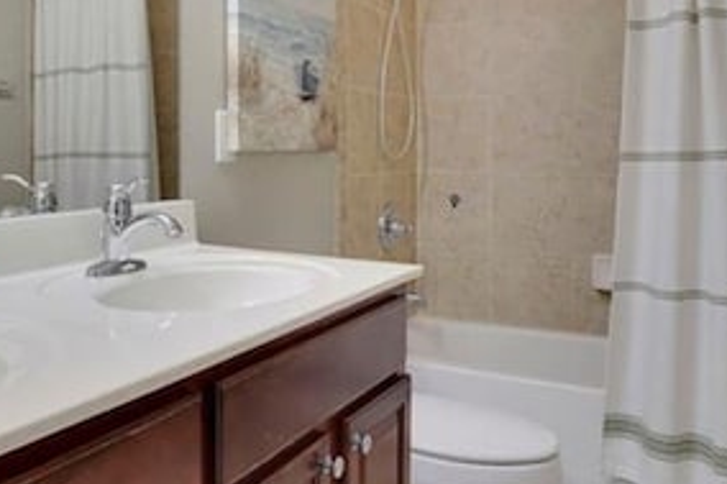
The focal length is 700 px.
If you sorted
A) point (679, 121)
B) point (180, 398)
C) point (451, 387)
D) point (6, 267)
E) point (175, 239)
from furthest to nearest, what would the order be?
point (451, 387), point (679, 121), point (175, 239), point (6, 267), point (180, 398)

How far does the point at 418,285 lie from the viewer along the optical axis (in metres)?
2.79

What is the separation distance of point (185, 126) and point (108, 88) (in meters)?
0.23

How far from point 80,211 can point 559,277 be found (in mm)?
1782

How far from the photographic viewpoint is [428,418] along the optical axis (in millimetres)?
1878

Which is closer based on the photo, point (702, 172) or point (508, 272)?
point (702, 172)

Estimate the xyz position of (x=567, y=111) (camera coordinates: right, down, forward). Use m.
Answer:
(0.66, -0.46, 2.54)

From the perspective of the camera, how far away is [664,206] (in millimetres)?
2010

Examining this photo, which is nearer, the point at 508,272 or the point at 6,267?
the point at 6,267

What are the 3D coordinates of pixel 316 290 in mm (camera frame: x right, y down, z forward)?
(-82, 72, 1109)

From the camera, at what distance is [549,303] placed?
103 inches

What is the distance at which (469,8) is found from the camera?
8.58 ft

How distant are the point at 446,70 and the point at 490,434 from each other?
1.39m

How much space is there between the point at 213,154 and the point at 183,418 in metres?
0.94

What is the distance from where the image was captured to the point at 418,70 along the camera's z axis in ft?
8.77

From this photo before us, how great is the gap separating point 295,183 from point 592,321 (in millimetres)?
1197

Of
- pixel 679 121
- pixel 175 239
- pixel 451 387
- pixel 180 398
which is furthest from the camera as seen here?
pixel 451 387

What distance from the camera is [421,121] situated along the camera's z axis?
107 inches

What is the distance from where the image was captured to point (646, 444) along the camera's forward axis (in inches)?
82.3

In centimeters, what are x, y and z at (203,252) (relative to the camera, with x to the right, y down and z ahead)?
(-35, 2, 147)

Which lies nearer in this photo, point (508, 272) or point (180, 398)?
point (180, 398)

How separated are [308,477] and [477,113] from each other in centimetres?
187

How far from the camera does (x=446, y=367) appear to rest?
2.43m
